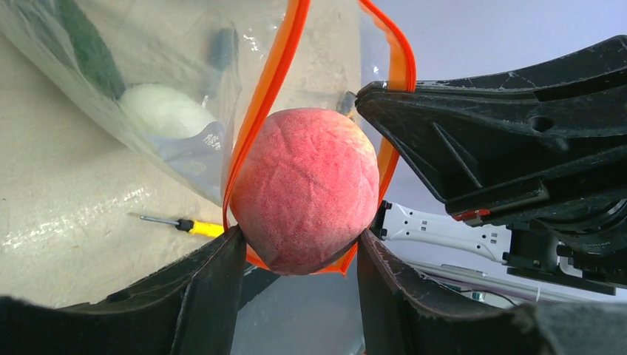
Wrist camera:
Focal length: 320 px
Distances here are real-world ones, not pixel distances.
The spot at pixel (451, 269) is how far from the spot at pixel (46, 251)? 843 mm
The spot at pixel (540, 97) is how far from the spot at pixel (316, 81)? 501 mm
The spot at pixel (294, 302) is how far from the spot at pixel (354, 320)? 360 mm
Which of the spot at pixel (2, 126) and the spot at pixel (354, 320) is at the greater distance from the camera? the spot at pixel (354, 320)
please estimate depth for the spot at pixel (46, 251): 272 mm
